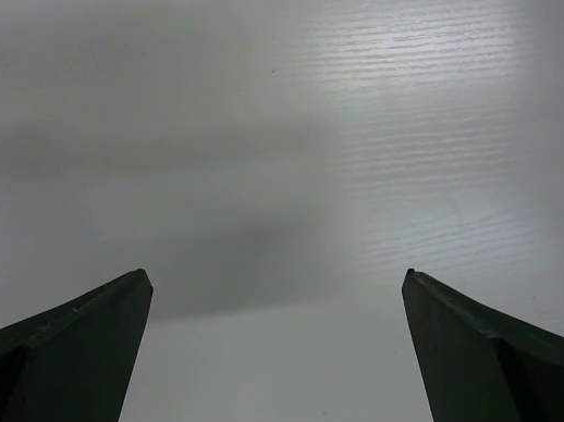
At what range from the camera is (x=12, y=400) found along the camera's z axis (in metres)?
0.079

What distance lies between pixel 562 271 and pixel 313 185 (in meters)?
0.156

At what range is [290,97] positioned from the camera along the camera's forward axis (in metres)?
0.203

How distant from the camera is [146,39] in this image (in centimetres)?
19.3

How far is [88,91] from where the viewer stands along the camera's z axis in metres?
0.199

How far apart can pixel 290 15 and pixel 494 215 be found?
0.482 feet

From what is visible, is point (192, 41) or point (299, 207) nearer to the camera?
point (192, 41)

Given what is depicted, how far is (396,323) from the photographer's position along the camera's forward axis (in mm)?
246

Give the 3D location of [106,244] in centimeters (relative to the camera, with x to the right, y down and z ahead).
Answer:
(-9.1, 1.7, 22.3)

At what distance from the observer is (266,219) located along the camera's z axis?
0.730 ft

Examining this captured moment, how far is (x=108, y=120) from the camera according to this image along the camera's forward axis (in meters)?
0.204

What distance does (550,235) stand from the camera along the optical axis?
23.1 centimetres

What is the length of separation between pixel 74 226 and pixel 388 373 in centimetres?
19.9

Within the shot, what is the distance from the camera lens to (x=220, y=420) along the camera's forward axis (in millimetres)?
265

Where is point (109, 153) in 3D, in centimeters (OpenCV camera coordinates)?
(-8.3, -2.7, 20.9)

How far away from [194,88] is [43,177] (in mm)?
87

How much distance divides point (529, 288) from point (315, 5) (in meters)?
0.195

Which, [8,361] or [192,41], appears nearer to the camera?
[8,361]

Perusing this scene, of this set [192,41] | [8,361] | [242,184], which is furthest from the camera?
[242,184]

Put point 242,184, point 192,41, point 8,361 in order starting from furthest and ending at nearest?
point 242,184 → point 192,41 → point 8,361

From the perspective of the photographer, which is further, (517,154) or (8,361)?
(517,154)

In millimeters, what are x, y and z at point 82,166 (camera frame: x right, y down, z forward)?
(-97, -21, 210)

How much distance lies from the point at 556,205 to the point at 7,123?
28.1 centimetres
